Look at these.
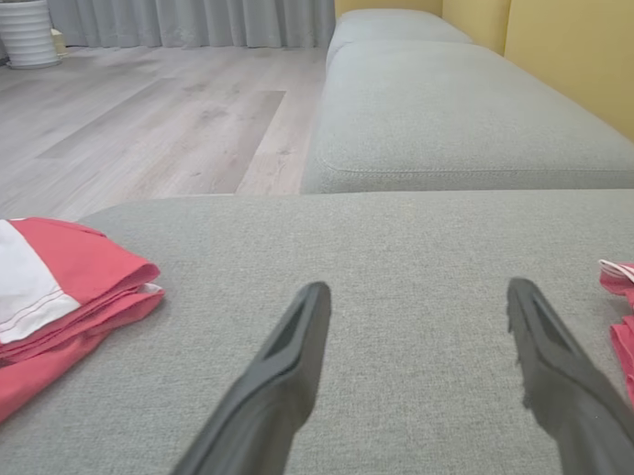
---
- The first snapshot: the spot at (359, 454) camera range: 9 inches
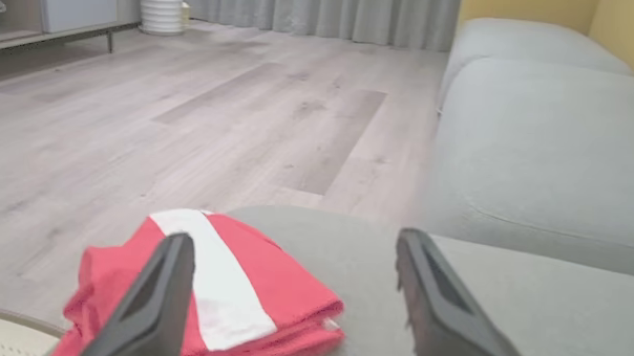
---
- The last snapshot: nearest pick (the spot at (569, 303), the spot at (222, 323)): the spot at (222, 323)
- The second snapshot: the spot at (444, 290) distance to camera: 4 inches
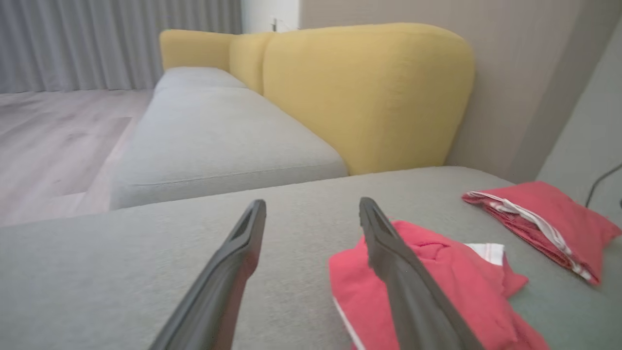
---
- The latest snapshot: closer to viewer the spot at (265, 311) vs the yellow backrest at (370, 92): the spot at (265, 311)
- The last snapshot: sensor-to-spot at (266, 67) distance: 54 inches
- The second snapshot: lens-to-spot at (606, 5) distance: 94 inches
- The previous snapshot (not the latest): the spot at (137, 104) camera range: 79 inches
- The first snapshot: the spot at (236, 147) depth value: 69 inches
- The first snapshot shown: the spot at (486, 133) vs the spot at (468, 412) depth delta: 18 inches
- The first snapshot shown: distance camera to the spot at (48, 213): 54 inches
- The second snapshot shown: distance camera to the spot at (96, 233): 44 inches
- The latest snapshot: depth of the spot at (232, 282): 3 inches
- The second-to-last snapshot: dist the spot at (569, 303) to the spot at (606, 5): 97 inches
